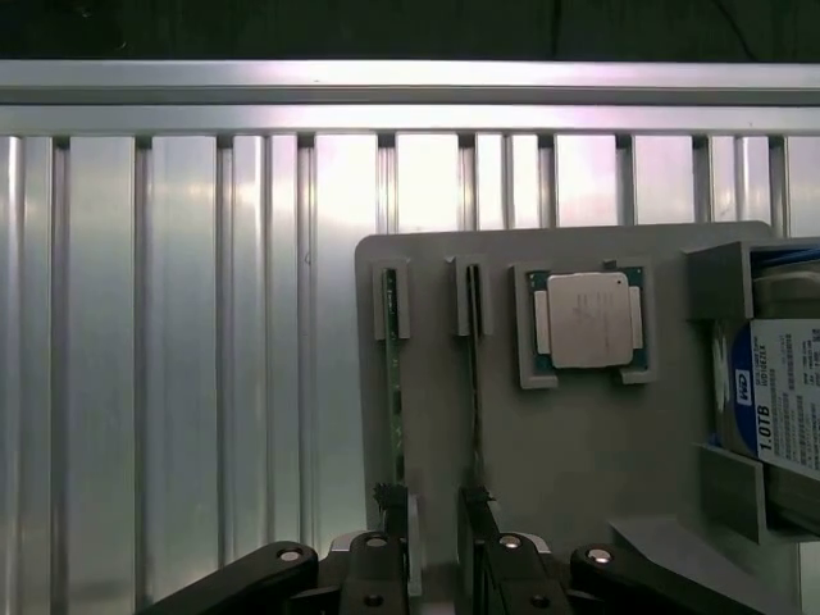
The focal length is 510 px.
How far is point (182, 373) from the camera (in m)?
0.24
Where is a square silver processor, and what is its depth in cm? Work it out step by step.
Location: (591, 313)
Edges: (588, 273), (592, 366)
Size in the image = √((592 − 588)² + (366 − 273)²) = 93 px
True size ≈ 4.2 cm
Depth = focal length × true size / size in the image = 510 × 4.2 / 93 = 23.0 cm
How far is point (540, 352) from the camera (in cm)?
22.8
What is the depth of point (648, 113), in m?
0.25
